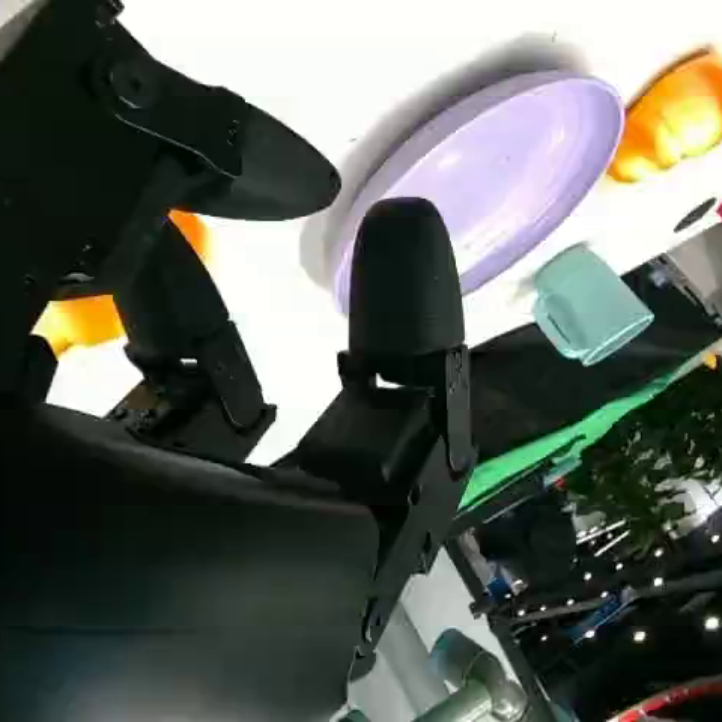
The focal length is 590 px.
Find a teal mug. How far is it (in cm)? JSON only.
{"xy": [593, 309], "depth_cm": 52.4}
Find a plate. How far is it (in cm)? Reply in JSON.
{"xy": [510, 151], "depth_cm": 33.1}
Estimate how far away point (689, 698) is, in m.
3.703
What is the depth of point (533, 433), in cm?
94.5
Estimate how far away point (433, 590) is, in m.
1.781
